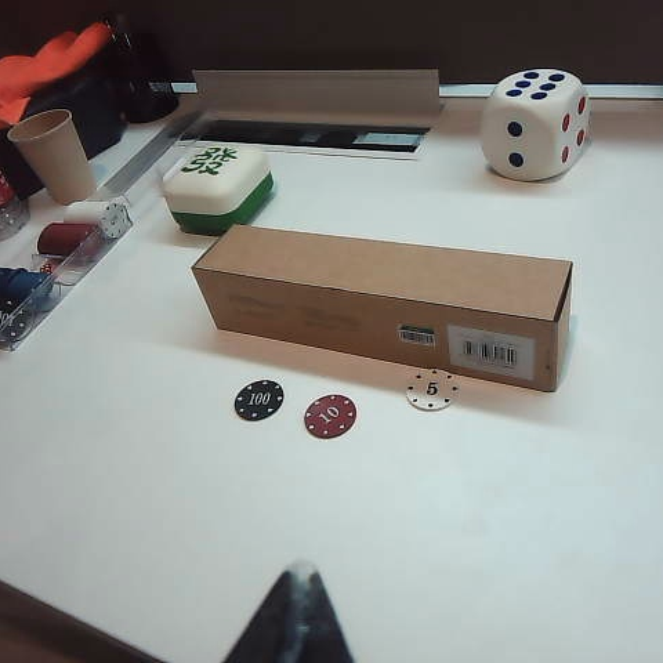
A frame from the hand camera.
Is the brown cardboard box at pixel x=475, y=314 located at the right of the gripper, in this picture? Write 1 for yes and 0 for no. 1
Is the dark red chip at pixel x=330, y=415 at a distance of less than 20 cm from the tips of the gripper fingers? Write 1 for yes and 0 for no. 0
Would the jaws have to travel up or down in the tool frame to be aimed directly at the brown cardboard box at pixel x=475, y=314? down
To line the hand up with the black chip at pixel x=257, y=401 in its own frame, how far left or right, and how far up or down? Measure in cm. left 7.6 cm, then down 21.7 cm
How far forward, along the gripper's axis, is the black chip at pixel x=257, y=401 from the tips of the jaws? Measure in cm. 31.9 cm
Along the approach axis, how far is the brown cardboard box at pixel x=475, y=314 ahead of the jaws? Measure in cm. 30.2 cm
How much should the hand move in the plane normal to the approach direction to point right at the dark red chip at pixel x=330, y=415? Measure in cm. left 1.8 cm, then down 21.1 cm
